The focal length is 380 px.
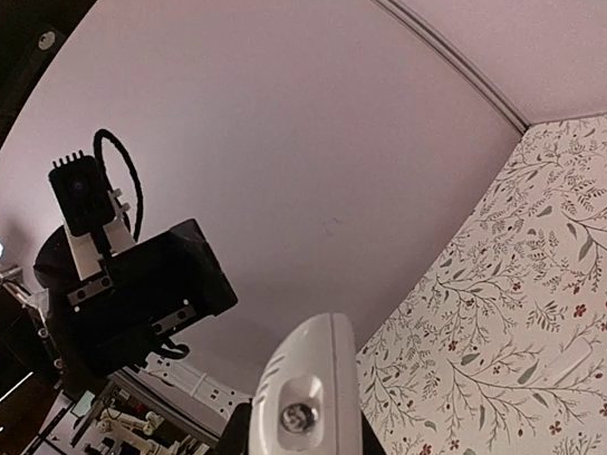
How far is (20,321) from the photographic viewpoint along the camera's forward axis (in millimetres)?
784

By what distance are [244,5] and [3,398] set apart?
224.96 inches

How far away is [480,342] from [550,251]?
0.519 feet

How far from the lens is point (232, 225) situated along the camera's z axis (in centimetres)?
75.8

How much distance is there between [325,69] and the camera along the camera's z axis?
2.386 feet

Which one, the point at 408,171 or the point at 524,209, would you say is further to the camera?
the point at 408,171

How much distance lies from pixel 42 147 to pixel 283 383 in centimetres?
89.3

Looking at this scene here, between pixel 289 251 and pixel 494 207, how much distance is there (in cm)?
41.2

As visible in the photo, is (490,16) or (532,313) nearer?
(532,313)

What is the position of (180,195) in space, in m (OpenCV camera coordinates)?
(-0.249, -0.064, 0.742)

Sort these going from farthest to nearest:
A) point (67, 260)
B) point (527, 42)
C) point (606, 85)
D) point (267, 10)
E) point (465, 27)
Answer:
point (267, 10) > point (465, 27) > point (527, 42) > point (606, 85) > point (67, 260)

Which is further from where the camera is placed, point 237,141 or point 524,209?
point 237,141

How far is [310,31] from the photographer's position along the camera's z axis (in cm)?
71.4

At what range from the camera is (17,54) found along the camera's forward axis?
2033 millimetres

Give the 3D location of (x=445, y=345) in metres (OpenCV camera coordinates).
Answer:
(0.214, 0.176, 0.528)

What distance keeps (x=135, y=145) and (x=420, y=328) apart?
65.2 centimetres

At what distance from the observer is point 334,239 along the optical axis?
30.45 inches

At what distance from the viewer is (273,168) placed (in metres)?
0.747

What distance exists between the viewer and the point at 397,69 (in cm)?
73.6

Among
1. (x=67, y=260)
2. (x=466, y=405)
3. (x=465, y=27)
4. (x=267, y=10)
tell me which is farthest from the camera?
(x=267, y=10)

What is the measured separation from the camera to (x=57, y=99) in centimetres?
69.3

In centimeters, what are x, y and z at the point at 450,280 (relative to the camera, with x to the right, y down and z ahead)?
(26.0, 9.4, 63.7)

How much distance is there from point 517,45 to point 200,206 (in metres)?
0.683
